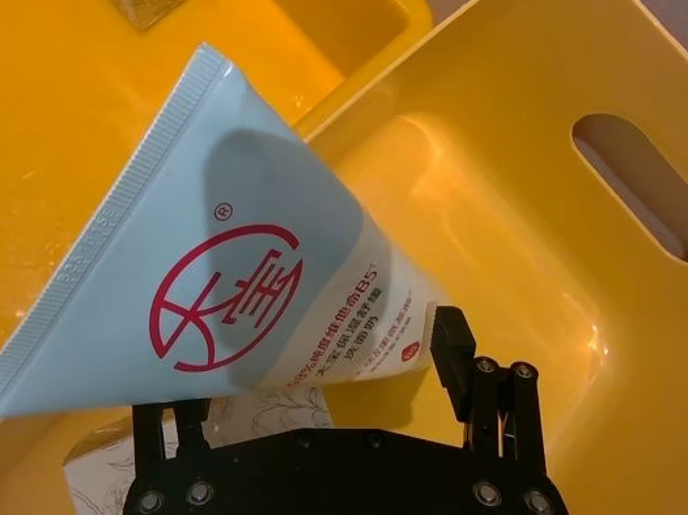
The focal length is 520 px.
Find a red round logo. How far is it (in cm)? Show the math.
Pixel: (229, 290)
Edges: (163, 357), (289, 231)
Span in pixels = √((289 − 163)² + (357 − 231)²) = 178 px
Physical span ≈ 3.9 cm
Depth = focal length × physical span ÷ span in pixels = 520 × 3.9 ÷ 178 = 11.4 cm
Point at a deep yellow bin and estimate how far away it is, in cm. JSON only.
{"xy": [20, 89], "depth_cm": 22.9}
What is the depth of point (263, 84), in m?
0.25
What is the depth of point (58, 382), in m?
0.10
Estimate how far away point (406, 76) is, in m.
0.20
